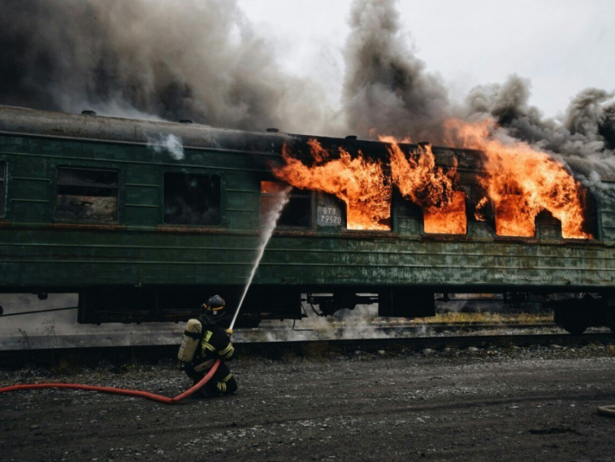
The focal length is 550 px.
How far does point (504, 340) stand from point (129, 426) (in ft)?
24.2

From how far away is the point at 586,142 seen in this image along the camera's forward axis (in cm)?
1204

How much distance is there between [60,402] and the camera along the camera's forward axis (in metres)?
5.83

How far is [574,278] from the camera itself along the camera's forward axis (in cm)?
1065

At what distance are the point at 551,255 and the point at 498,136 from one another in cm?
261

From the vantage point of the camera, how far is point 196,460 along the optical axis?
156 inches

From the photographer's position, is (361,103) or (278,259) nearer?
(278,259)

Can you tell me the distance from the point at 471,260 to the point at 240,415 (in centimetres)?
614

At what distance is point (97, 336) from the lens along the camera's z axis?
1240 cm

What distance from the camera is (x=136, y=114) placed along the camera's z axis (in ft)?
49.5

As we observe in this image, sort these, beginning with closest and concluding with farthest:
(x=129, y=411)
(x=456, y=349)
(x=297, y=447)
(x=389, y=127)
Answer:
(x=297, y=447)
(x=129, y=411)
(x=456, y=349)
(x=389, y=127)

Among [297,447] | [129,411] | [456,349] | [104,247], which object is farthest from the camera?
[456,349]

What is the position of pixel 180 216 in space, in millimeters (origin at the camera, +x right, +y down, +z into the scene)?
(-1999, -224, 8730)

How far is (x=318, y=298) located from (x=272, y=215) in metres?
1.89

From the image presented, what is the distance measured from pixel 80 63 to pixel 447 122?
30.8 feet

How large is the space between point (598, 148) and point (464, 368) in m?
6.69

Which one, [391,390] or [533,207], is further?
[533,207]

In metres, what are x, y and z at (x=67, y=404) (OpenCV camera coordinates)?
(-2.48, 1.79, 5.72)

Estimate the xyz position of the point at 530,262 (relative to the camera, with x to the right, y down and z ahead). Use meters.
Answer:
(4.21, 0.59, 10.45)

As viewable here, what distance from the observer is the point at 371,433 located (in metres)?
4.64

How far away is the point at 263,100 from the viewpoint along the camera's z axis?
18091 mm

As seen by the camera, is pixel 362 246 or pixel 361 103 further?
pixel 361 103

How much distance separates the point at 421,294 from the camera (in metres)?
10.4
